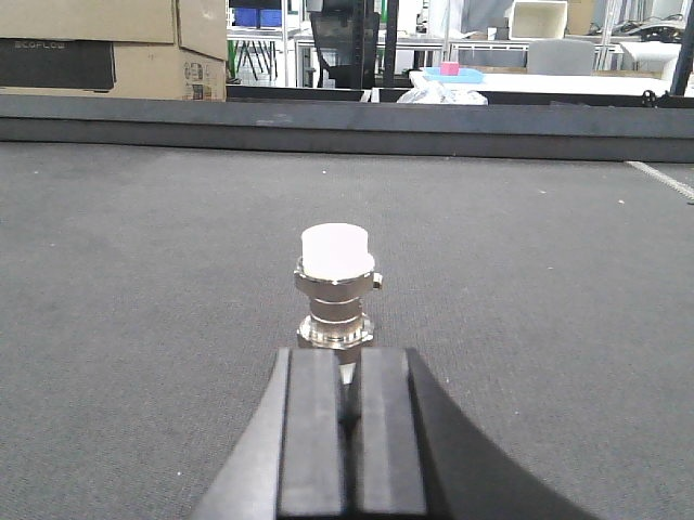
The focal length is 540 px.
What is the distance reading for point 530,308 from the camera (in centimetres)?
43.6

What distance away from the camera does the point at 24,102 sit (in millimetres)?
924

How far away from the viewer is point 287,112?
905 millimetres

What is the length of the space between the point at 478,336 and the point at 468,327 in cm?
1.3

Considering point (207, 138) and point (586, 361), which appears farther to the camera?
point (207, 138)

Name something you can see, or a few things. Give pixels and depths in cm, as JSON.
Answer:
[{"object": "conveyor", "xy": [131, 326], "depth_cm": 41.3}]

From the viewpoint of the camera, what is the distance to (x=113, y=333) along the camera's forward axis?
15.93 inches

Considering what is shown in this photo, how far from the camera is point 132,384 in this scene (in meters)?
0.349

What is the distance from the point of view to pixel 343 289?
0.982 feet

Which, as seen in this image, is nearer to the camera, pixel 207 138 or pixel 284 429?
pixel 284 429

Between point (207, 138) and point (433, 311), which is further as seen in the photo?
point (207, 138)

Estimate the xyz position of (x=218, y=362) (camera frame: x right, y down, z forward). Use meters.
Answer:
(-0.088, 0.083, 0.371)

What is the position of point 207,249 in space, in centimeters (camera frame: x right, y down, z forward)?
(-14.2, 0.8, 54.9)

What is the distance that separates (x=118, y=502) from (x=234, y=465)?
227mm

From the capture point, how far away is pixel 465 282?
48.0cm

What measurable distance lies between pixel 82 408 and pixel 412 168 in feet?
1.987

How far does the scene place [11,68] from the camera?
0.918 metres

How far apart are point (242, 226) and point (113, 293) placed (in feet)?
0.579
